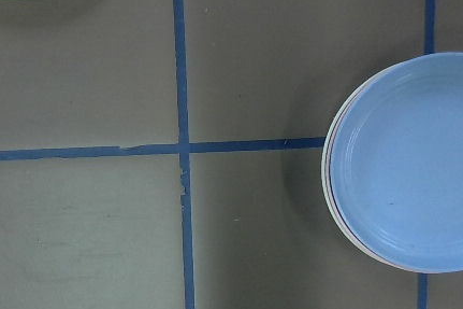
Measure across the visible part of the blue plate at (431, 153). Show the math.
True span: about 20.3 cm
Edges: (431, 55), (431, 271)
Span in pixels = 271 - 55 = 216 px
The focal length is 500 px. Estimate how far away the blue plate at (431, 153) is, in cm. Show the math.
Depth = focal length * true span / span in pixels = 500 * 20.3 / 216 = 47.0 cm
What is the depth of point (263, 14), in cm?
48.2
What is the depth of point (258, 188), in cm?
50.5
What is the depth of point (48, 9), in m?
0.483
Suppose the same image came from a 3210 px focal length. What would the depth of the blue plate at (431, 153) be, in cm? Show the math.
Depth = focal length * true span / span in pixels = 3210 * 20.3 / 216 = 301.7 cm
